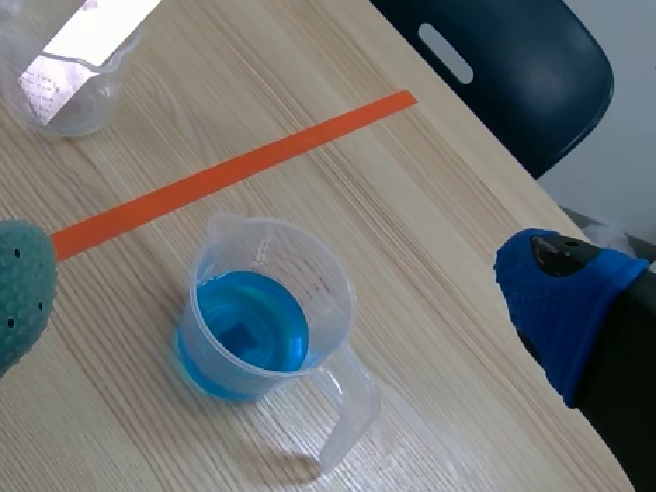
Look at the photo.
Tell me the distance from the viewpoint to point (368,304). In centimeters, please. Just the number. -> 43.0
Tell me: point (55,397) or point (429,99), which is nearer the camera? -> point (55,397)
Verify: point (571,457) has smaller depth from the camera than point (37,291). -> no
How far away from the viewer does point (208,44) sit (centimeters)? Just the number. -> 50.2
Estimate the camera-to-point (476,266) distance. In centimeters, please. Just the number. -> 50.1
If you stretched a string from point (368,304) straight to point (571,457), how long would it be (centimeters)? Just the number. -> 20.4
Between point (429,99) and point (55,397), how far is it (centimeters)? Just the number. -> 46.2
